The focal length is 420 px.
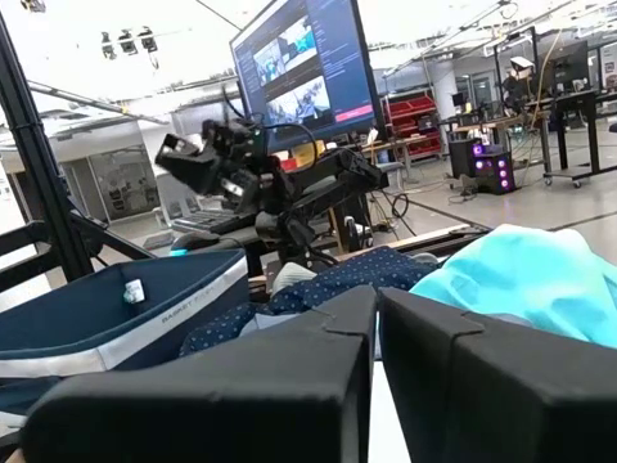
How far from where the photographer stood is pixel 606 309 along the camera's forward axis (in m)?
0.326

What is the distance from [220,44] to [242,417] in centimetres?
584.9

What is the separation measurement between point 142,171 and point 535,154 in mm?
5077

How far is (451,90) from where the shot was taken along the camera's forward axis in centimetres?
557.2

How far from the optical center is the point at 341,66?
1.074m

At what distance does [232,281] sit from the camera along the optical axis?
0.575 meters

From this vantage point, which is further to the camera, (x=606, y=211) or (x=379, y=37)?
(x=379, y=37)

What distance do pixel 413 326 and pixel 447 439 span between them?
0.064ft

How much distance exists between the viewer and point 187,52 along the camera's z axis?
17.276ft

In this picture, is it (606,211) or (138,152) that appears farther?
(138,152)

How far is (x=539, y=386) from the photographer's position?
0.043m

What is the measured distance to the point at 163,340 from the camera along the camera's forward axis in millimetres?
460

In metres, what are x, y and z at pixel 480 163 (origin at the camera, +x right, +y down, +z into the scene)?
(2.243, -0.882, 5.289)

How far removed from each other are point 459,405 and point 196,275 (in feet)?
2.141

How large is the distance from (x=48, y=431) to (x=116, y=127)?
19.405 feet

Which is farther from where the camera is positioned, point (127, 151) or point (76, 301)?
point (127, 151)

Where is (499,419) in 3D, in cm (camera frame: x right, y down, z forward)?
(2.4, 2.3, 5.0)

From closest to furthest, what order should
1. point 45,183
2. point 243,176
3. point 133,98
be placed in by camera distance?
point 243,176 → point 45,183 → point 133,98

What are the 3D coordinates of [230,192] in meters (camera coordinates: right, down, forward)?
(-0.112, -0.057, 0.618)

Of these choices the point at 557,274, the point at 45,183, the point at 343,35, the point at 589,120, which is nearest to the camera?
the point at 557,274

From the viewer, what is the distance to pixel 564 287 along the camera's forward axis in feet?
1.171

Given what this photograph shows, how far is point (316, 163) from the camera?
81.2 cm

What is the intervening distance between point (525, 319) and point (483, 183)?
5.432m
